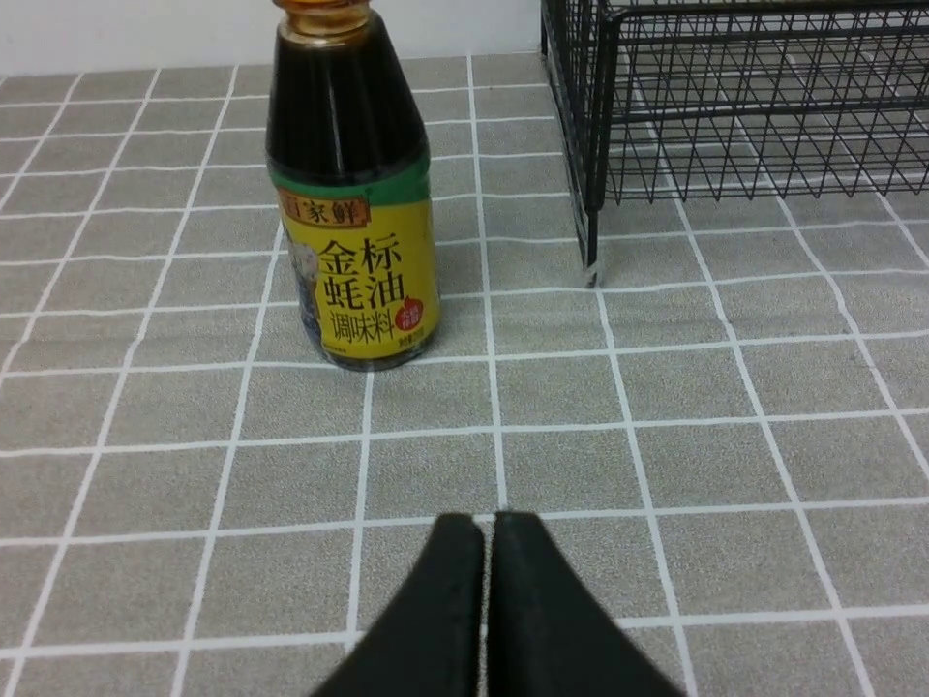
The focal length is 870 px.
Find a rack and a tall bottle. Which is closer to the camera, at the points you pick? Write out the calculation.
Rack: pixel (721, 74), depth: about 52.6 cm
Tall bottle: pixel (346, 132), depth: about 27.9 cm
Depths: 27.9 < 52.6
Closer: tall bottle
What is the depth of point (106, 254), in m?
0.417
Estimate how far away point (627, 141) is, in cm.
46.8
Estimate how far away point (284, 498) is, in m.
0.303
